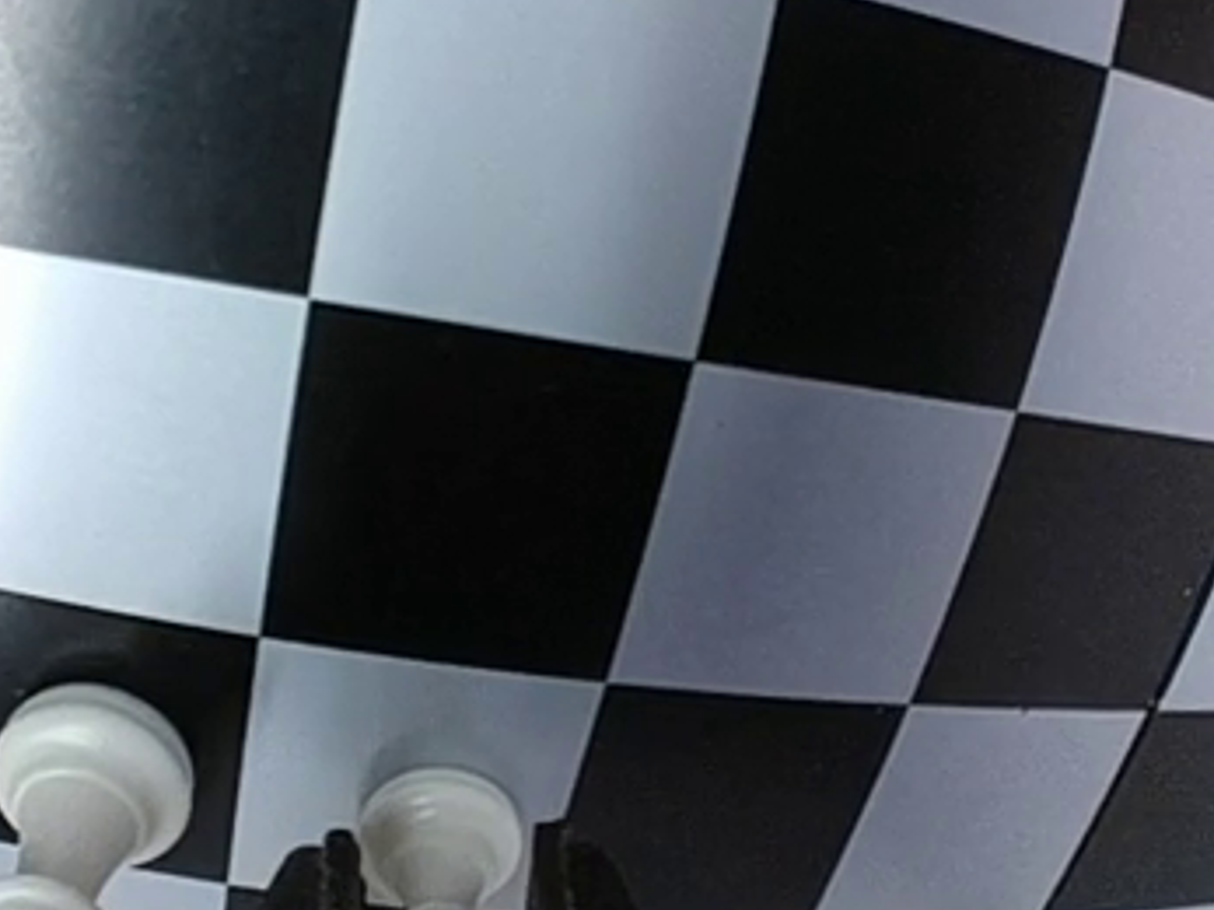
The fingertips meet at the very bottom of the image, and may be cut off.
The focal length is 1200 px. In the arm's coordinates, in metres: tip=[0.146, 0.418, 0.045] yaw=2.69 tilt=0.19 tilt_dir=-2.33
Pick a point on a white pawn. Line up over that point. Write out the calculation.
White pawn: pixel (446, 834)
Spot straight below the gripper: (441, 864)
Error right in the image ≈ 0.000 m
Error up in the image ≈ 0.001 m
Image right, in the arm's axes = (cos(yaw), sin(yaw)) = (cos(2.69), sin(2.69)) = (-0.900, 0.436)
Image up, in the arm's axes = (-sin(yaw), cos(yaw)) = (-0.436, -0.900)
Move = error right * image right + error up * image up = 0.000 * (-0.900, 0.436) + 0.001 * (-0.436, -0.900) = (0.000, -0.001) m
New position = tip + move = (0.146, 0.418) + (0.000, -0.001) = (0.146, 0.417) m
Length of the move = sqrt(0.000^2 + (-0.001)^2) = 0.001 m
Lined up to begin with (within 0.02 m)? 0.001 < 0.02, so yes
